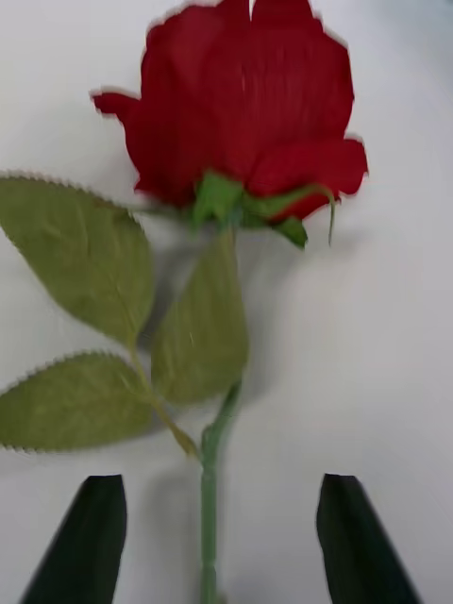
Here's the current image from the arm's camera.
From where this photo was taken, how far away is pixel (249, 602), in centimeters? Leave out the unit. 12.9
